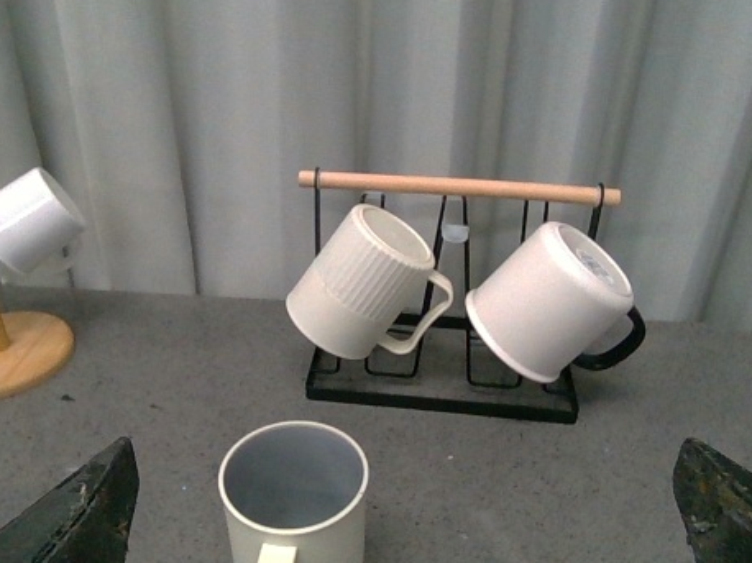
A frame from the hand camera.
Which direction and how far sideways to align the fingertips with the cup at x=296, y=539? Left 3.0 cm
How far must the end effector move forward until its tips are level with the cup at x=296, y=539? 14.6 cm
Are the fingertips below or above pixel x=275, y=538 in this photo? Above
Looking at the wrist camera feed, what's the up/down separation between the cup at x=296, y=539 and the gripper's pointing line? Down 19.0 cm
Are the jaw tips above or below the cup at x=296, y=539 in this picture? Above
